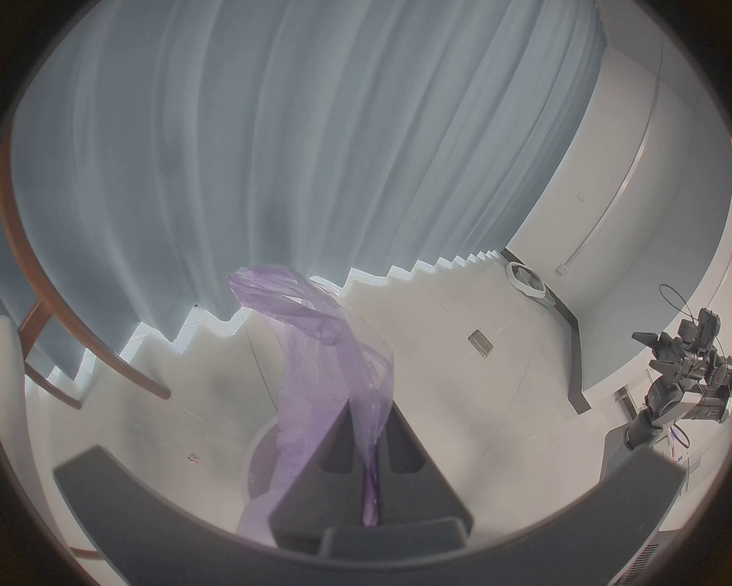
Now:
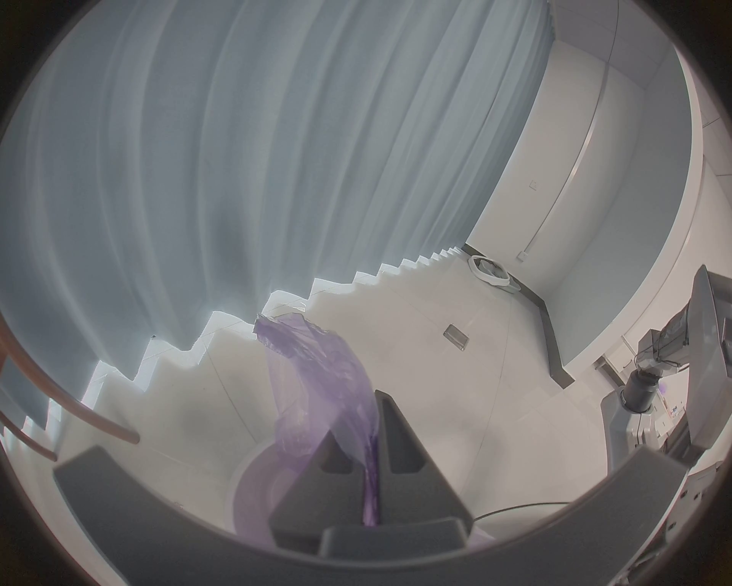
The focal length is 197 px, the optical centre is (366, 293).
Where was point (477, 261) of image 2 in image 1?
[515, 268]
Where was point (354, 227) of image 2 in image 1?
[394, 223]
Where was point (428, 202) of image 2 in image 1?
[470, 203]
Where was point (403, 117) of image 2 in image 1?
[451, 118]
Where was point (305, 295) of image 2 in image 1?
[341, 283]
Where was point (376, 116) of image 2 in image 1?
[423, 116]
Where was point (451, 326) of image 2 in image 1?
[477, 332]
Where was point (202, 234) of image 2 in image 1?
[251, 218]
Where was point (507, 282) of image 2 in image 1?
[542, 294]
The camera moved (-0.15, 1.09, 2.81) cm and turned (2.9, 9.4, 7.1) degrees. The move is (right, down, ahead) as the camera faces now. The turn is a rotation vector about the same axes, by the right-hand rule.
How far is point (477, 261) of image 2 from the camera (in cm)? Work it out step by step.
Match in image 1: (515, 268)
Lens distortion: too large to triangulate
Depth: about 180.9 cm
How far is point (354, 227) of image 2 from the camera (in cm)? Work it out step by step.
Match in image 1: (394, 223)
Lens distortion: small
With the camera's turn undone = (394, 223) rotated by (-2.9, -9.4, -7.1) degrees = (353, 234)
Parallax in y = 234 - 227 = 7 px, too small to triangulate
Depth: about 67.2 cm
